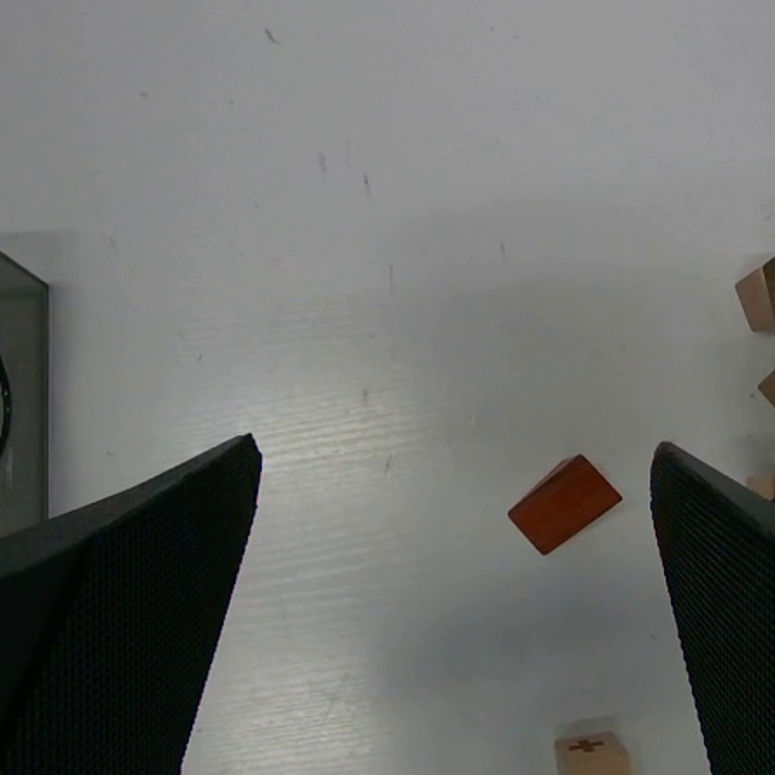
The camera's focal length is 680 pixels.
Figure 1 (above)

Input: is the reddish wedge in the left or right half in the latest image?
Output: right
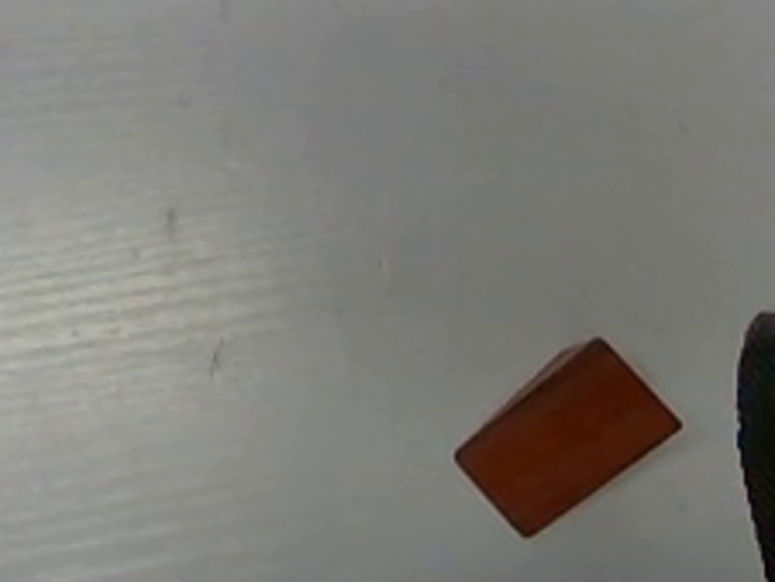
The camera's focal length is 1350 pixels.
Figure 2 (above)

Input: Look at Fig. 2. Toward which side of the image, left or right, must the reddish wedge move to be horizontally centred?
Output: left
